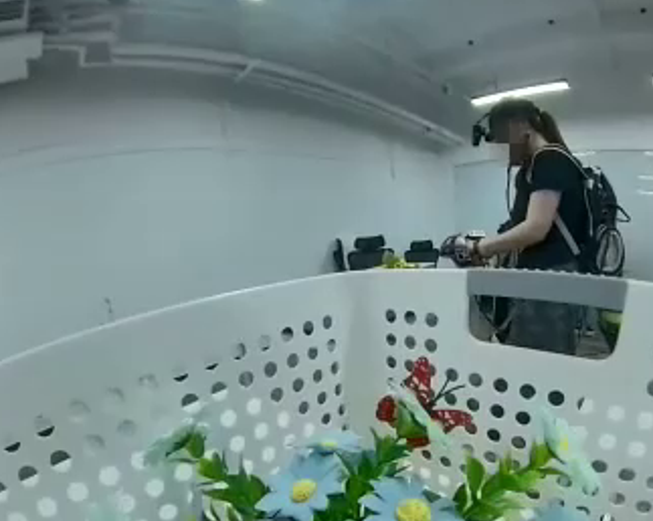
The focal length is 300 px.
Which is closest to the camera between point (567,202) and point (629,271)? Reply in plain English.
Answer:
Of point (567,202) and point (629,271), the shallower in depth is point (567,202).
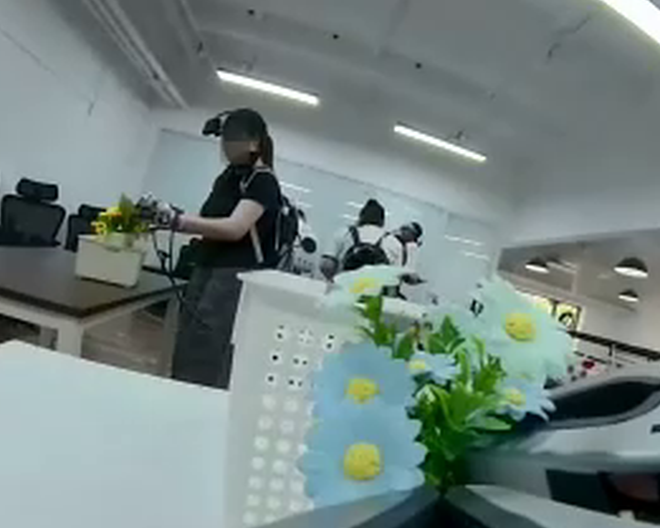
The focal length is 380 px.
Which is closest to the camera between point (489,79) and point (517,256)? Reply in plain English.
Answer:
Of point (489,79) and point (517,256), the shallower in depth is point (489,79).
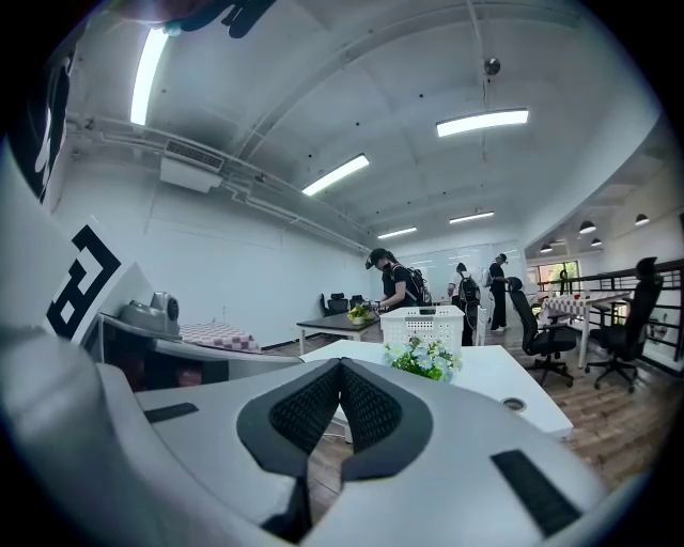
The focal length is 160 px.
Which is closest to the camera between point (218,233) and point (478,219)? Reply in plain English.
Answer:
Of point (218,233) and point (478,219), the shallower in depth is point (218,233).
